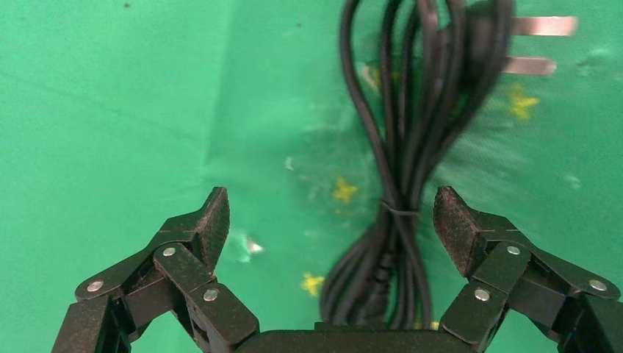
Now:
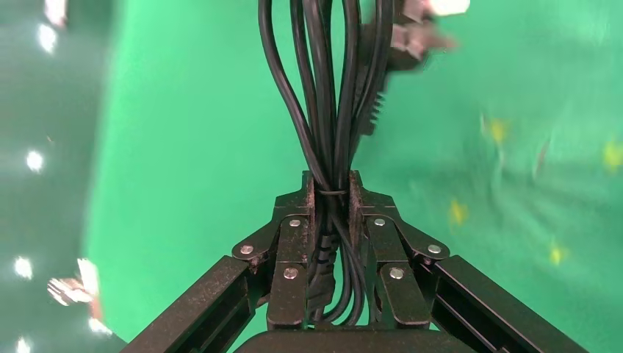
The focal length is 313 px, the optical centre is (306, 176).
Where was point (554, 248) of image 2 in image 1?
hidden
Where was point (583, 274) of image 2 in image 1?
hidden
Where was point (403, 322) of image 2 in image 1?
on the gripper
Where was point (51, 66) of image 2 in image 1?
out of view
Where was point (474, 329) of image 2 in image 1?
on the gripper
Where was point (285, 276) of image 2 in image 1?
on the gripper
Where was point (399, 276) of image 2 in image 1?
on the gripper
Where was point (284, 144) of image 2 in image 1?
[171, 159]
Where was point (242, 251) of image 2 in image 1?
on the gripper
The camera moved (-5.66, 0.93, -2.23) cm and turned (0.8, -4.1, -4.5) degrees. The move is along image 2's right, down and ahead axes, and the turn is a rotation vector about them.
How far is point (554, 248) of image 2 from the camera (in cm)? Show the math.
Match in image 1: hidden, so can't triangulate
Depth by eye ≈ 20.9 cm
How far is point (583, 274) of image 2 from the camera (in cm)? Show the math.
Match in image 1: hidden, so can't triangulate
Depth by eye ≈ 20.8 cm
